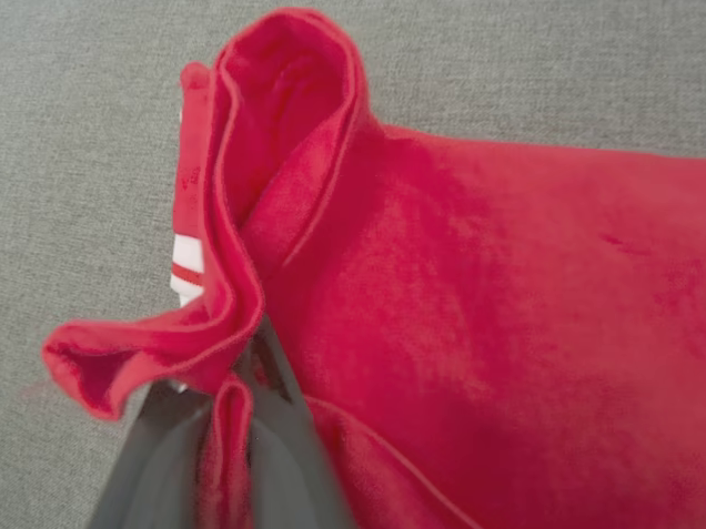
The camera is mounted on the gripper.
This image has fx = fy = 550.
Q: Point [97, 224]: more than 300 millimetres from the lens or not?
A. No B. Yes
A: A. No
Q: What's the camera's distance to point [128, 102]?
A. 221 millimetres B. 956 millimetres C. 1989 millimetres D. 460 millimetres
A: A. 221 millimetres
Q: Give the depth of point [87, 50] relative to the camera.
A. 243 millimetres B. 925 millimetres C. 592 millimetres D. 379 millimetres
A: A. 243 millimetres
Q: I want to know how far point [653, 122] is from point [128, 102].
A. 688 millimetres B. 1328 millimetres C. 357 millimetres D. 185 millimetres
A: D. 185 millimetres
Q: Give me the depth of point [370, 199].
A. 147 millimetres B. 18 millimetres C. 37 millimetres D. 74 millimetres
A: A. 147 millimetres
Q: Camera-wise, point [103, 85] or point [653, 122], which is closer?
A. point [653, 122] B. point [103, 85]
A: A. point [653, 122]
